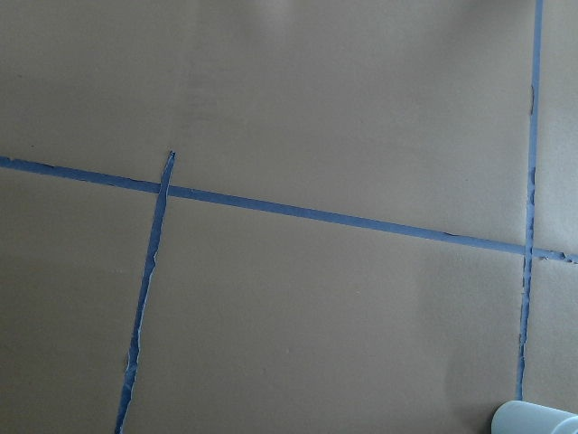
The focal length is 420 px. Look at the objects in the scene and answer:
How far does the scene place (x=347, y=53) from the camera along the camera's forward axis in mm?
454

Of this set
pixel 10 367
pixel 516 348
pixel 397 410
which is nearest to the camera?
pixel 10 367

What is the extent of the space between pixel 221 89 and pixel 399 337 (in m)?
0.310

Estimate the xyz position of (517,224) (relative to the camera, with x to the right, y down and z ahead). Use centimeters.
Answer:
(25.8, 0.6, 47.5)

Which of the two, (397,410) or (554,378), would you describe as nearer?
(397,410)

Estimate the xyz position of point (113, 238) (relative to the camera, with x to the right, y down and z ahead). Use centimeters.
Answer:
(-16.2, 1.7, 38.6)

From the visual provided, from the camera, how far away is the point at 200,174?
40.8 cm

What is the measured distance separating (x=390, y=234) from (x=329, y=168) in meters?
0.095

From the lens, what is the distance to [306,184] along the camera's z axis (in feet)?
1.408

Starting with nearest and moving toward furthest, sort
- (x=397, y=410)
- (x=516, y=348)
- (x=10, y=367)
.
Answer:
(x=10, y=367), (x=397, y=410), (x=516, y=348)

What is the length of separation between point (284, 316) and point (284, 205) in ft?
0.357

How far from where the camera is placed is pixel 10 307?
363 mm

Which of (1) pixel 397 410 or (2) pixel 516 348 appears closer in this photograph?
(1) pixel 397 410

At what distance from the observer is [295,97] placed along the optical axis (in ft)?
1.432

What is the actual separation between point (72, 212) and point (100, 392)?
0.162 m

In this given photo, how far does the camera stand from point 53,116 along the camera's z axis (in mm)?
386

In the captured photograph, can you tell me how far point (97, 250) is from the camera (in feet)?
1.253

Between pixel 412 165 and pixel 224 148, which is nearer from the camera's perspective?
pixel 224 148

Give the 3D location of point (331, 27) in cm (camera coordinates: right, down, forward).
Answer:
(4.6, -20.7, 45.3)

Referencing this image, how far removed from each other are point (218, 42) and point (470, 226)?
1.088 ft

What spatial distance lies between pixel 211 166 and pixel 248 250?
9.0 cm

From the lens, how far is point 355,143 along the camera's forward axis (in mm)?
445

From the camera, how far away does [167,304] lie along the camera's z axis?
0.390m
